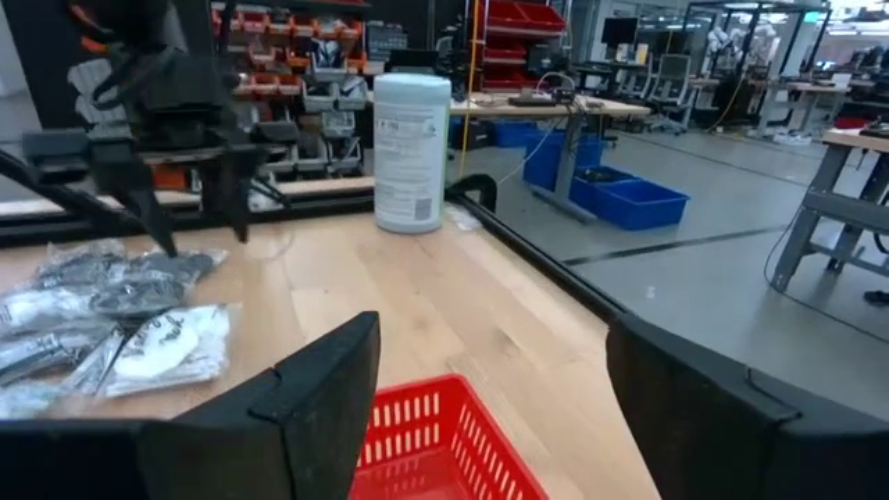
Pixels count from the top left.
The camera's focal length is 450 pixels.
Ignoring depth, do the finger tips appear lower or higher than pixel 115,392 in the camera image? Higher.
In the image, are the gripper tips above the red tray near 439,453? Yes.
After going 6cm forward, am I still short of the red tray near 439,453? Yes.
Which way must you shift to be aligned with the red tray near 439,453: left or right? Left.
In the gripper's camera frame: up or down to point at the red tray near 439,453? Down.
